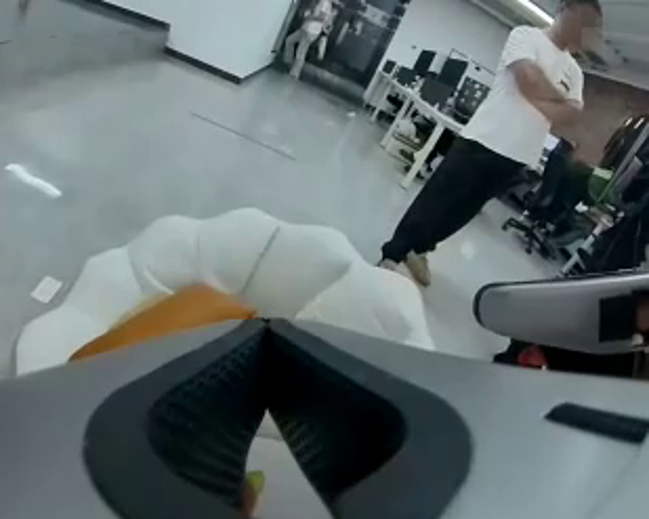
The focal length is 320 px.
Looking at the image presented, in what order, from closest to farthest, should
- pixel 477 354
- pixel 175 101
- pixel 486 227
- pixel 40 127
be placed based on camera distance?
pixel 40 127, pixel 477 354, pixel 175 101, pixel 486 227

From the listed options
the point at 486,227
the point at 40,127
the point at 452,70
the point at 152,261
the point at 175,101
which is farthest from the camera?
the point at 486,227

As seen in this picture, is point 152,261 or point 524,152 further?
point 524,152

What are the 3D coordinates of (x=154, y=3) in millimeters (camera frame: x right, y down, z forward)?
(-1862, -2814, 2428)

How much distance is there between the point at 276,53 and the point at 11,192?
447.5 centimetres

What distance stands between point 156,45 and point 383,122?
348.7 cm

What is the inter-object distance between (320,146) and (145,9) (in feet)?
8.711

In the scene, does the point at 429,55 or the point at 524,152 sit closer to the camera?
the point at 524,152

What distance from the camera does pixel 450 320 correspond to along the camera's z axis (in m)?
1.797

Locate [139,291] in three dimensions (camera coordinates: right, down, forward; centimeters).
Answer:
(-45.0, 9.9, 72.3)

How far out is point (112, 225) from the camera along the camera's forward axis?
3.466 ft

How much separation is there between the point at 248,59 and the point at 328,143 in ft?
4.867

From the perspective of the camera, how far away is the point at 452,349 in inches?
64.29

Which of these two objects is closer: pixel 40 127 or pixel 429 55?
pixel 40 127

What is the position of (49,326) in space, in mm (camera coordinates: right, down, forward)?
(-568, 183, 544)

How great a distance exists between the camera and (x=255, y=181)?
70.93 inches

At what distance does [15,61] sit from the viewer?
110.1 cm

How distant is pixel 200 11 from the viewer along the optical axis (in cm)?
255.6

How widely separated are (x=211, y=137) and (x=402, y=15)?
4.052 meters

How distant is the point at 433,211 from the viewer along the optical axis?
149.3 cm

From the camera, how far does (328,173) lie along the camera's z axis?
7.791ft

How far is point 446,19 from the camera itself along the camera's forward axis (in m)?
3.975

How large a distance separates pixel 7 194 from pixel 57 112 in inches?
32.06
